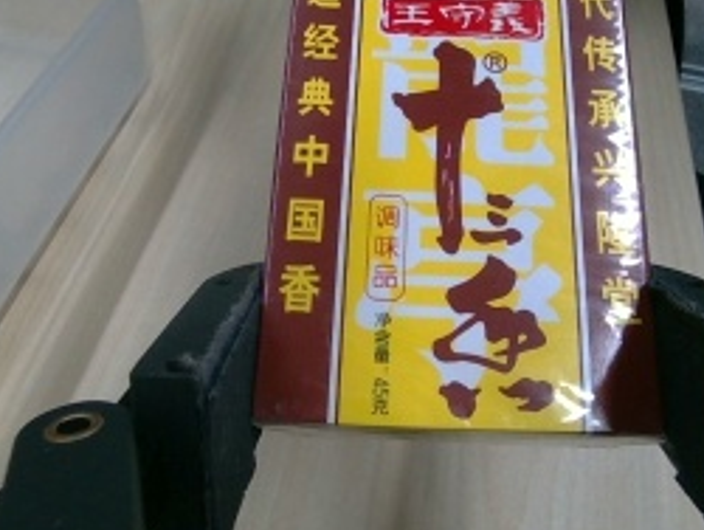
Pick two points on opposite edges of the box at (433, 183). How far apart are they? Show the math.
True size: about 5.6 cm
Edges: (277, 183), (637, 183)
Size in the image = 637 - 277 = 360 px
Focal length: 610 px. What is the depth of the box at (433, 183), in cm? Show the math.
Distance = focal length * true size / size in the image = 610 * 5.6 / 360 = 9.5 cm
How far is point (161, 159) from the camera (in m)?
0.225
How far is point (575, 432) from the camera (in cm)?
8.4
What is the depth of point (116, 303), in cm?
19.0
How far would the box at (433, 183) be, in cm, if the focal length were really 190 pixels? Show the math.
Distance = focal length * true size / size in the image = 190 * 5.6 / 360 = 3.0 cm
